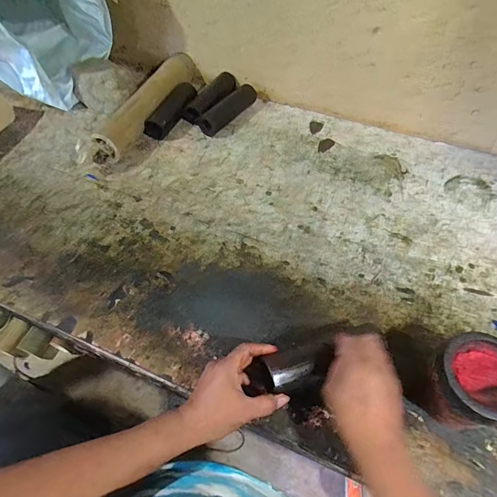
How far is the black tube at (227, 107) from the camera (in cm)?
87.9
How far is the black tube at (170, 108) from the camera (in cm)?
85.4
